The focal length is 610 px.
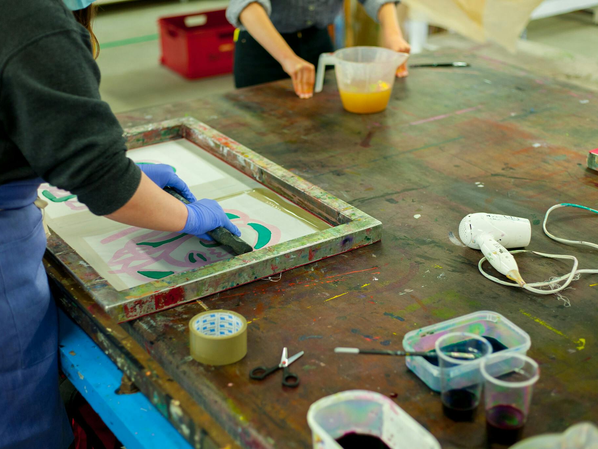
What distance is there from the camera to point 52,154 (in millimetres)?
946

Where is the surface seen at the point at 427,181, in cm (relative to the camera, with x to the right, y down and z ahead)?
(33, -11, 157)

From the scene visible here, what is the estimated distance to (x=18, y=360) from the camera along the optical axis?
3.76 feet

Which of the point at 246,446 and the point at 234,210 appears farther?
the point at 234,210

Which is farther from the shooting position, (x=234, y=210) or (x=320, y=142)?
(x=320, y=142)

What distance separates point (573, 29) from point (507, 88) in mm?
4421

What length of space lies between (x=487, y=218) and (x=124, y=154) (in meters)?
0.73

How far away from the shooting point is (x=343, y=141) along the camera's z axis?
1.83 metres

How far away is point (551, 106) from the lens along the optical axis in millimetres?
2024

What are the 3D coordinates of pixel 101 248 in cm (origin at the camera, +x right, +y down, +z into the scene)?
(-44, 5, 135)

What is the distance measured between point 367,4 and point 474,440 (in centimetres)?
212

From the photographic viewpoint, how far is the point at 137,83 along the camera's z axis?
4.97 metres

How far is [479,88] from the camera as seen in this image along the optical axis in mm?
2199

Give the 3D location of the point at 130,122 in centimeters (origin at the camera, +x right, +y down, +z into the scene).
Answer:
(-54, -33, 198)

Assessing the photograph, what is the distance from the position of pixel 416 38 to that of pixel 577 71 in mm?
1634

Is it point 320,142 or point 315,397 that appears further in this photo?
point 320,142

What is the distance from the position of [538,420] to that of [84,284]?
2.67 ft

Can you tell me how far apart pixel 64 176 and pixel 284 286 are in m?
0.45

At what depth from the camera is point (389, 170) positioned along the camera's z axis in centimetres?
164

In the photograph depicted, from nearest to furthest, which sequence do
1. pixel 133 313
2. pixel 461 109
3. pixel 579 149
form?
pixel 133 313 < pixel 579 149 < pixel 461 109

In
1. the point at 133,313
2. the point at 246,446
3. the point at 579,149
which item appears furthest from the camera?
the point at 579,149

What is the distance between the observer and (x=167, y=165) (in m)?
1.49

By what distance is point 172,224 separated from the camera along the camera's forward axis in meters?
1.21
